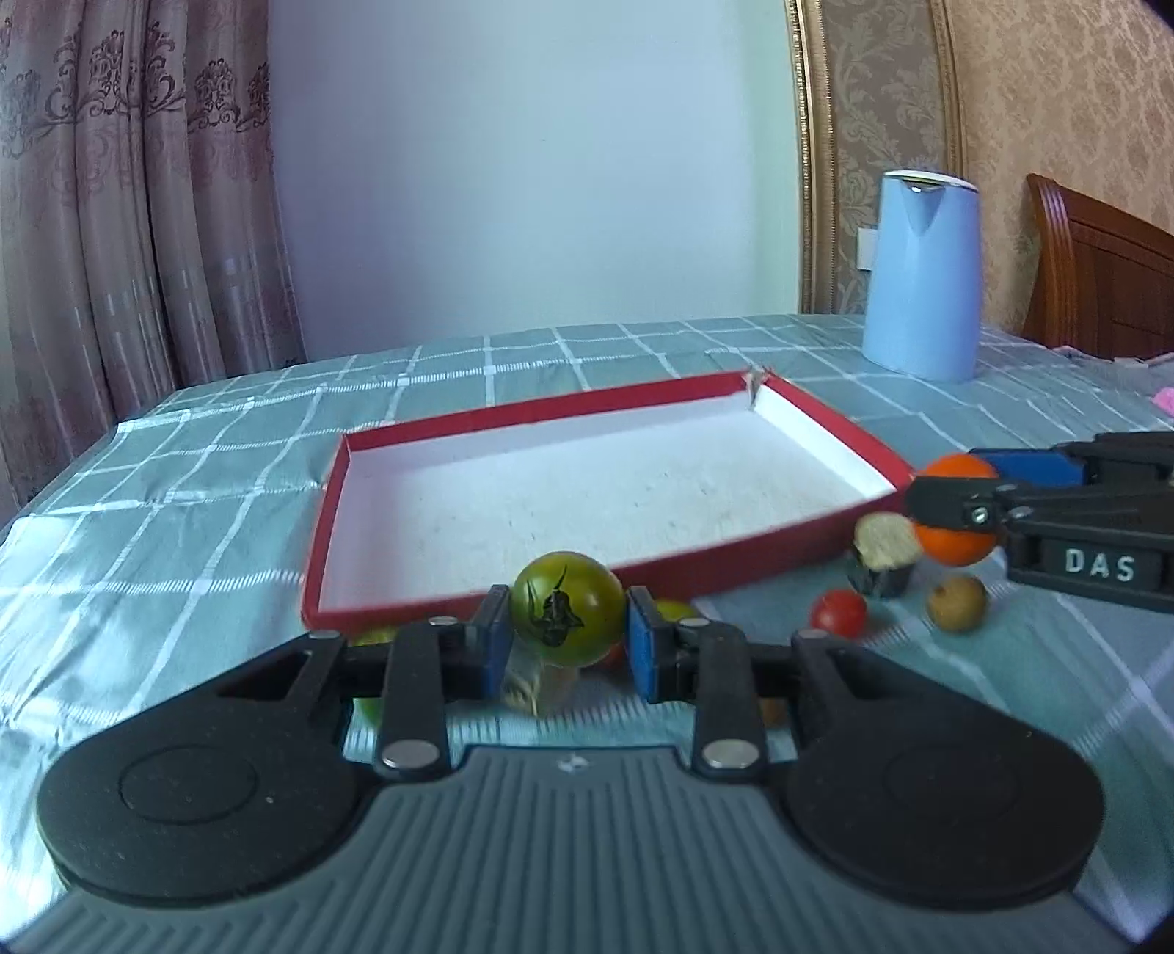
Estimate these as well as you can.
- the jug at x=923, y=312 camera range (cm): 49.3
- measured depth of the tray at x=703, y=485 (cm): 33.4
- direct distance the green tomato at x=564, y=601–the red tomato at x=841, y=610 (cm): 13.3
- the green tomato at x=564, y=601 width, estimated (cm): 3.1
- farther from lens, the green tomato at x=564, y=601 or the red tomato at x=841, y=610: red tomato
